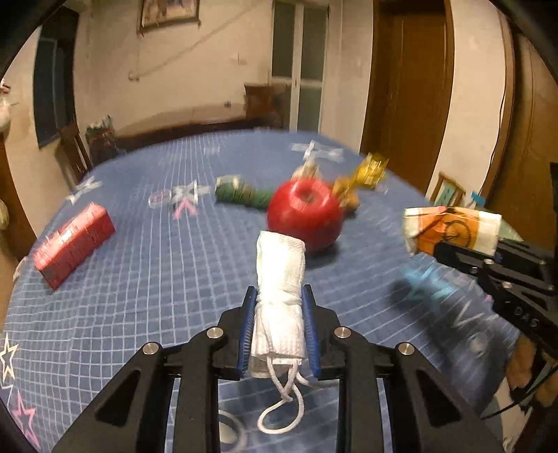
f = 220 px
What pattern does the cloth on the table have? It has star shapes and swirls over rows of small dashes.
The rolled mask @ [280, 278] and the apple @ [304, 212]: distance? 9.1 centimetres
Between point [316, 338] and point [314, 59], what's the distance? 261.7 centimetres
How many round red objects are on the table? There is one round red object on the table.
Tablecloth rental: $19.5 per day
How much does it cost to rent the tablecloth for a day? $19.5 per day
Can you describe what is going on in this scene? A black gripper holds a white item with thin loops hanging from it over a table covered with a patterned cloth. A round red object, a red packet and some green and yellow items are on the table, and another gripper on the right holds something orange and white. Behind the table are pale walls, chairs and wooden door frames.
